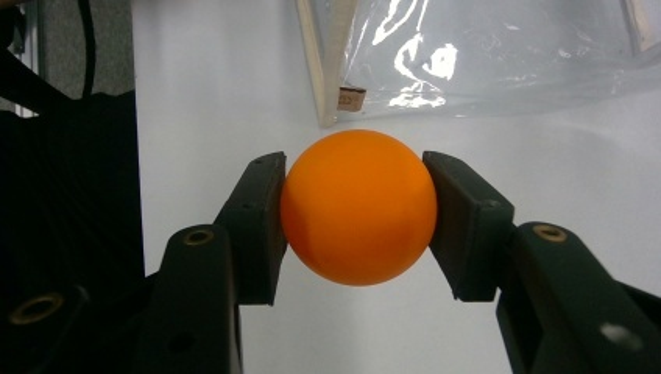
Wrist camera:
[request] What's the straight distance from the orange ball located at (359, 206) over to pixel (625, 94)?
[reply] Roughly 0.280 meters.
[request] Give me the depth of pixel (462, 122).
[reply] Somewhere near 0.263 meters.
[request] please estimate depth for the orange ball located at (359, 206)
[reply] Its depth is about 0.084 meters.
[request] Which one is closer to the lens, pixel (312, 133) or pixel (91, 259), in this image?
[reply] Pixel (312, 133) is closer to the camera.
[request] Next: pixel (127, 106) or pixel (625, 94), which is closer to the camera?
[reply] The closer one is pixel (625, 94).
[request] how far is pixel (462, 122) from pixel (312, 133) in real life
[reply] 0.118 meters
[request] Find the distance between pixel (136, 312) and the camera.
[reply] Estimated at 0.066 meters.
